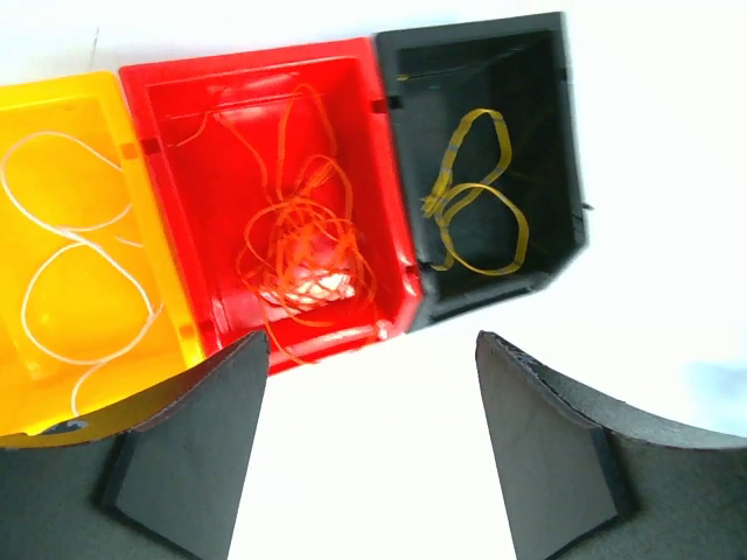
**Someone sees this photo reflected in a mirror. Which half, right or left, should they look at to find the black bin at (502, 64)?**
Left

**If you covered the half of the photo that doesn't show the black bin at (502, 64), which half would stay visible, left or right?**
Right

